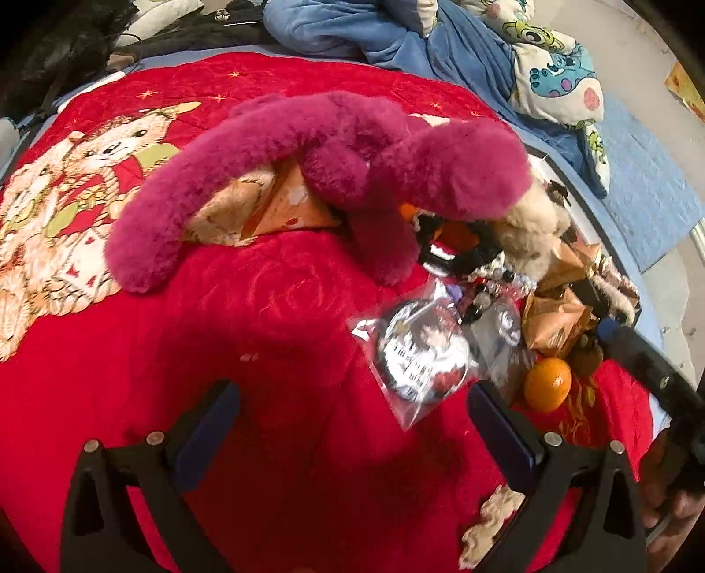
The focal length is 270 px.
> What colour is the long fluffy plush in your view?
Magenta pink
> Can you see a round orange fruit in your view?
Yes, there is one.
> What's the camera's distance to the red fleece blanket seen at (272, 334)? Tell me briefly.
It's 12.7 centimeters away.
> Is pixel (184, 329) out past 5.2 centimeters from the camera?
Yep
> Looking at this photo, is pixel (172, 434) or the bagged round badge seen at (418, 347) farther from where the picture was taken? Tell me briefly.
The bagged round badge seen at (418, 347) sits farther back.
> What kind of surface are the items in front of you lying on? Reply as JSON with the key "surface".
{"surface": "blanket"}
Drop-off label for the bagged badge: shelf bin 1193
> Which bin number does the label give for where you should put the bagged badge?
Bin 1193
